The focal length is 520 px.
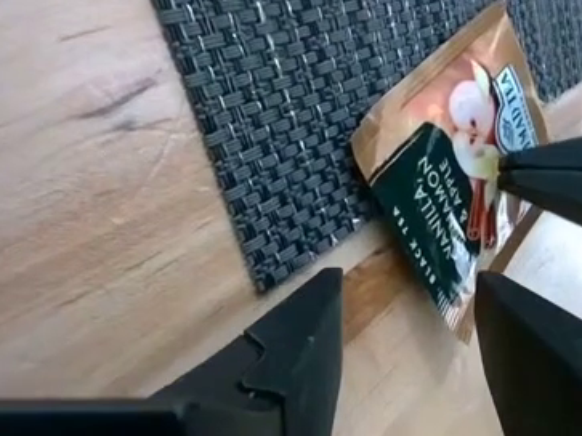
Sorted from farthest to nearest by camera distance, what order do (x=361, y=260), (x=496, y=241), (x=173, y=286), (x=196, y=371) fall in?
(x=496, y=241) → (x=361, y=260) → (x=173, y=286) → (x=196, y=371)

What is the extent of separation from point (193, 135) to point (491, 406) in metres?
0.121

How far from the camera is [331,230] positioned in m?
0.106

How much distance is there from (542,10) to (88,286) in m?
0.148

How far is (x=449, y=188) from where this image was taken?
4.96 inches

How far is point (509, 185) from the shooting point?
13.2cm

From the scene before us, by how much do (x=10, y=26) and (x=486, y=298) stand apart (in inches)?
3.24

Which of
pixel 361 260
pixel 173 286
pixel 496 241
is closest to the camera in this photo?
pixel 173 286

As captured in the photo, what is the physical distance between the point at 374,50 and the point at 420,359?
0.247 feet

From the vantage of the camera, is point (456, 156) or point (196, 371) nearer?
point (196, 371)

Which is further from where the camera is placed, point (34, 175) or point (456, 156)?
point (456, 156)

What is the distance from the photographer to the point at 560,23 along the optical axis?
0.158m

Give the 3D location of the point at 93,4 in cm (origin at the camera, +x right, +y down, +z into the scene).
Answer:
(-2.7, -3.0, 7.7)

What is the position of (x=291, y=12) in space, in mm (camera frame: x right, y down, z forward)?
(0, -38, 96)

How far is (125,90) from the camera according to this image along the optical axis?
0.263 ft

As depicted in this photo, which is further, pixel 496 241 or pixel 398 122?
pixel 496 241

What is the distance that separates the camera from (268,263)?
98mm

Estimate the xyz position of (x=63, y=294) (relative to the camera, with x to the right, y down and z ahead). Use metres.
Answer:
(-0.031, 0.011, 0.078)

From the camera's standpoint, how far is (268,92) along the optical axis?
0.095m

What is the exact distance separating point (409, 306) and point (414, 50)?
0.199 ft

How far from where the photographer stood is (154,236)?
85 millimetres

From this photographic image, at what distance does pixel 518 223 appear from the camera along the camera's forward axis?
0.151m

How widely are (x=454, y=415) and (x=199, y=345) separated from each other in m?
0.083
